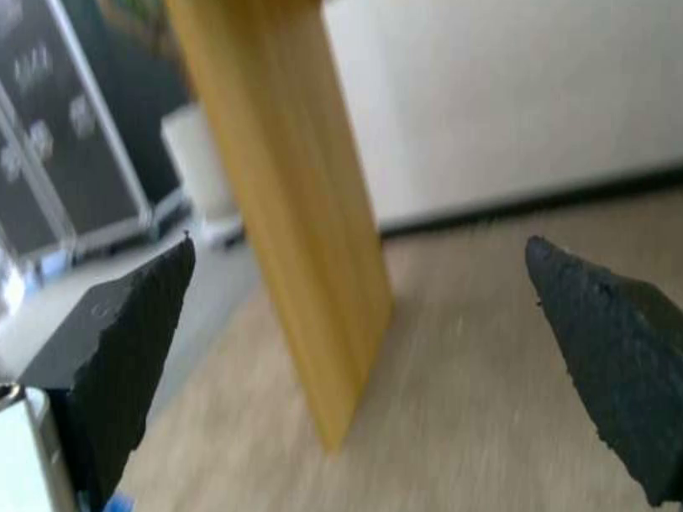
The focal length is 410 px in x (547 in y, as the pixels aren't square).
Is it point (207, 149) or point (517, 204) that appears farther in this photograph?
point (207, 149)

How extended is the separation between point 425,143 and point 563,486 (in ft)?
2.37

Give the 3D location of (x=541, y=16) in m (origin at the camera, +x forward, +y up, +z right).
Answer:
(0.886, 0.391, 0.434)

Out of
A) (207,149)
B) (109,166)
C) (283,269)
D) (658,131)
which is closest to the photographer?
(283,269)

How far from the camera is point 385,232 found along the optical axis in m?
1.26

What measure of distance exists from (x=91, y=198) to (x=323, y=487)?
2370 millimetres

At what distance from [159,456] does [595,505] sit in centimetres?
83.7

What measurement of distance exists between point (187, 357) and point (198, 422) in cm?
28.4

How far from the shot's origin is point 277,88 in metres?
0.66

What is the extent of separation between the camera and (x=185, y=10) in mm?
494

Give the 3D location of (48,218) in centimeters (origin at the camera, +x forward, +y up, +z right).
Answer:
(258.4, 18.4, -192.6)

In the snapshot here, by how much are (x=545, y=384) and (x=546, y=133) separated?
496mm

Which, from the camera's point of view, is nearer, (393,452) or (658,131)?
(393,452)

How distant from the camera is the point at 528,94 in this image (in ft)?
3.14

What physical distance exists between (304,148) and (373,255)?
302 mm

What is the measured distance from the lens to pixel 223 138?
545mm

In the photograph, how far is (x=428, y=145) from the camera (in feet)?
3.62

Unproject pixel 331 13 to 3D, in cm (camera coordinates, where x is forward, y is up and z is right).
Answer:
(104.9, 47.2, -2.7)

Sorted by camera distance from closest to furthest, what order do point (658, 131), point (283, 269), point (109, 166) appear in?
point (283, 269)
point (658, 131)
point (109, 166)

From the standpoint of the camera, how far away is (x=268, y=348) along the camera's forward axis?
42.47 inches

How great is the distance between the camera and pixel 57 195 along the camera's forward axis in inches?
99.35

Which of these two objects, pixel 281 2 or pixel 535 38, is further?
pixel 535 38

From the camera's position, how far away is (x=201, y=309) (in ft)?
4.62
